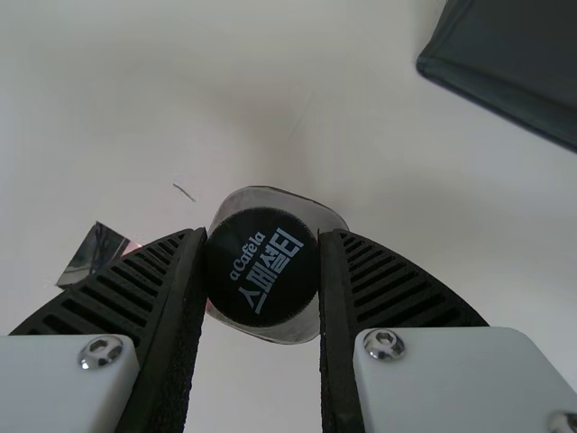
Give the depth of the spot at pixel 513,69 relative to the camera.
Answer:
246 mm
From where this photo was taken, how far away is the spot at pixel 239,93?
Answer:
296 mm
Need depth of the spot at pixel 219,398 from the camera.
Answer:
270 mm
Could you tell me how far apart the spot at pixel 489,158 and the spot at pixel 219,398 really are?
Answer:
288 mm
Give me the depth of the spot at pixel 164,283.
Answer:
90 mm
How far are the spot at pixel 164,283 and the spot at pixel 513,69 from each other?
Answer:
273 mm
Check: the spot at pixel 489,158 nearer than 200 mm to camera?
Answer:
no
